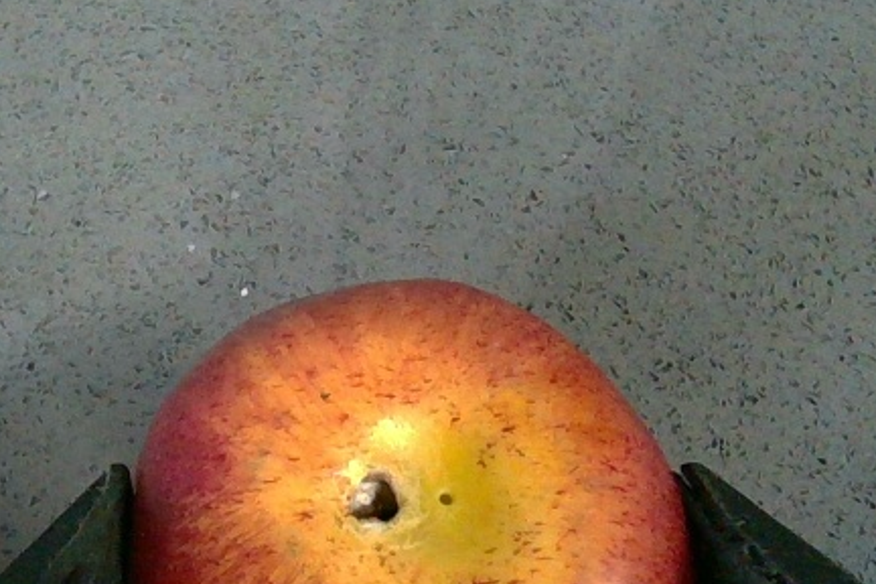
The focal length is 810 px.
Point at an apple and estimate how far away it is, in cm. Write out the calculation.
Pixel: (410, 566)
Opposite edges: (132, 540), (686, 540)
Size in pixels = 686 - 132 = 554 px
Actual size ≈ 6.0 cm
Depth = focal length * actual size / size in pixels = 810 * 6.0 / 554 = 8.8 cm
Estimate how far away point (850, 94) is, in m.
0.28
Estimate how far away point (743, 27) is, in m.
0.30
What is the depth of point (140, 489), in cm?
9.4
